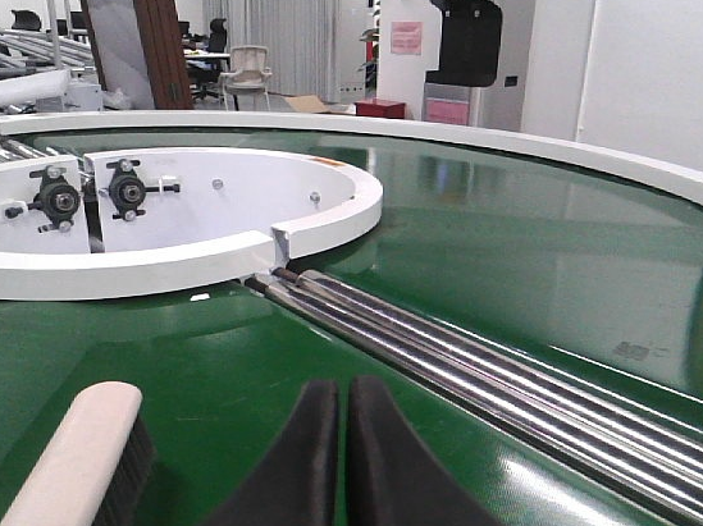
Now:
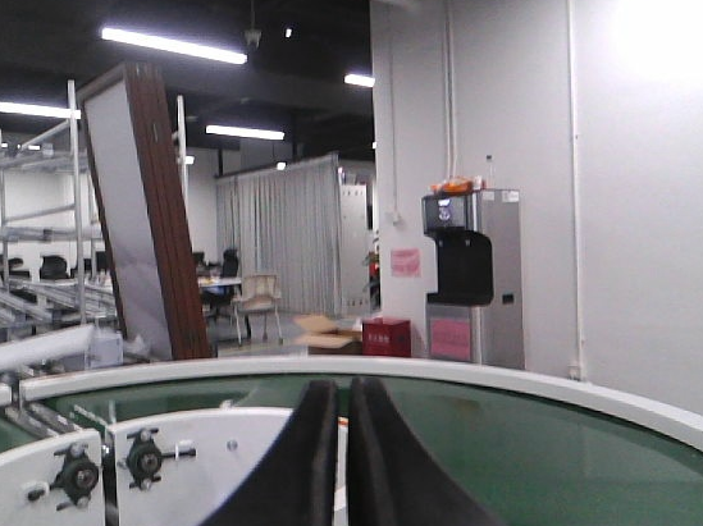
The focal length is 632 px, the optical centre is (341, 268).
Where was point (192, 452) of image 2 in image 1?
[176, 188]
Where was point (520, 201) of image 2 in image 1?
out of view
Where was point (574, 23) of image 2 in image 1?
out of view
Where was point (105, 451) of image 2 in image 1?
[85, 179]
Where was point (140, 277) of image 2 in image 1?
[117, 21]
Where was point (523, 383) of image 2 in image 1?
[518, 143]
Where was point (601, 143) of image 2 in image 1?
out of view
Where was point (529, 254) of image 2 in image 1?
[541, 31]
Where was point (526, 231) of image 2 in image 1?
[542, 4]
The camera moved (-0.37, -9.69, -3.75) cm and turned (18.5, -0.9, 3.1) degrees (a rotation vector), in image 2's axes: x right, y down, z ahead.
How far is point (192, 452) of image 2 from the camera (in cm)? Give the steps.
Match in image 1: (176, 188)
Lens distortion: small
With the camera's turn undone = (176, 188) rotated by (-18.5, 0.9, -3.1) degrees = (186, 403)
Parallax in y = 403 - 452 = -49 px
Pixels from centre = 403 - 268 = 135 px
Depth = (focal length * move down - pixels from centre * move ahead) / parallax = (632 * (-9.69) - 135 * (-3.75)) / (-49) = (-6124.08 - (-506.25)) / (-49) = -5617.83 / (-49) = 114.6 cm
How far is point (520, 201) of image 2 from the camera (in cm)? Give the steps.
Match in image 1: out of view, so can't triangulate
Depth by eye ≈ 370.5 cm
